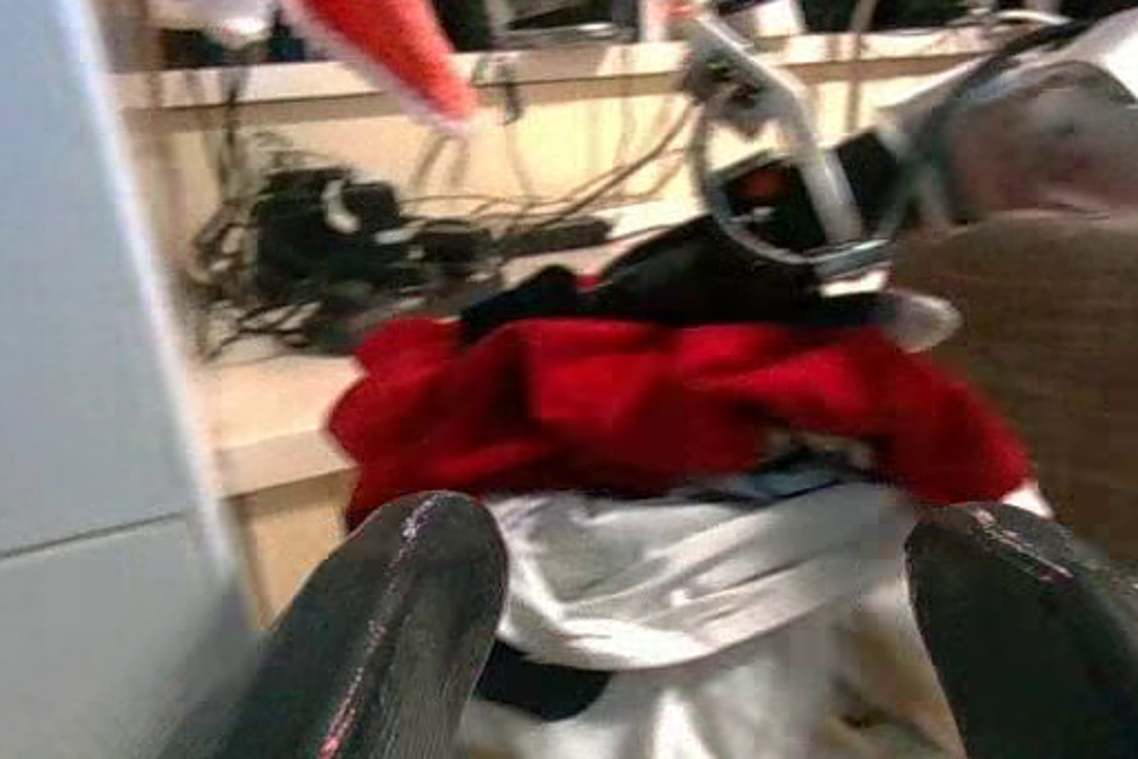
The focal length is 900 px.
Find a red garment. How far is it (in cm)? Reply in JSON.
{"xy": [620, 407], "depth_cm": 31.9}
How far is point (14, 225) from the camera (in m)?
0.29
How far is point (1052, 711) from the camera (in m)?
0.07
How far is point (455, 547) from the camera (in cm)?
8.8
